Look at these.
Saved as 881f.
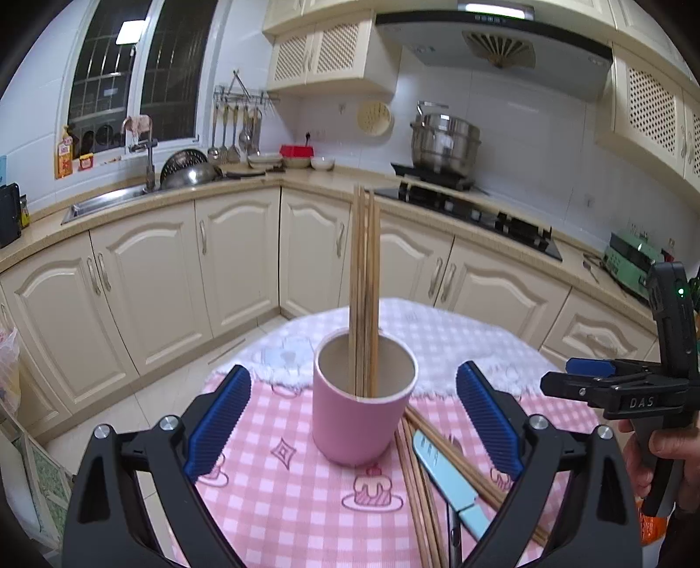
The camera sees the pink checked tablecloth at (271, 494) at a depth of 7.0 inches.
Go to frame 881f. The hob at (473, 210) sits 31.8 inches from the camera.
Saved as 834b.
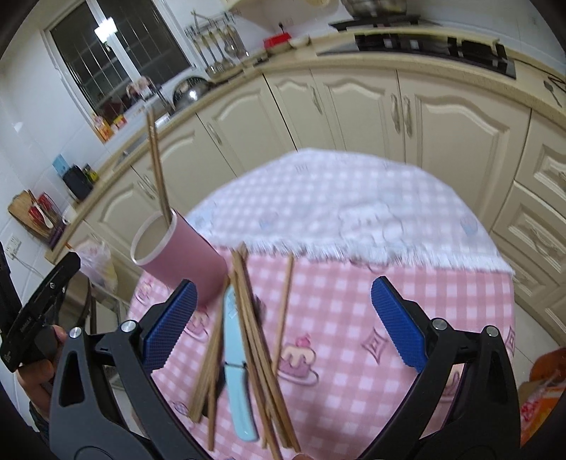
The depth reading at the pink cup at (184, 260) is 8.8 inches.
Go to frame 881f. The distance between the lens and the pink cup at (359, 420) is 6.9 inches.
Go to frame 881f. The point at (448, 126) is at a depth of 32.5 inches.
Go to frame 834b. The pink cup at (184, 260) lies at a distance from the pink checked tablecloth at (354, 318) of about 7.5 inches.
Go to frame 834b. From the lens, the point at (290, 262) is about 10.2 inches away.
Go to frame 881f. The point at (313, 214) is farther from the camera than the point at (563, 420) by 32.6 inches.
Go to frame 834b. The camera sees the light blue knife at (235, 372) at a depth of 7.1 inches.
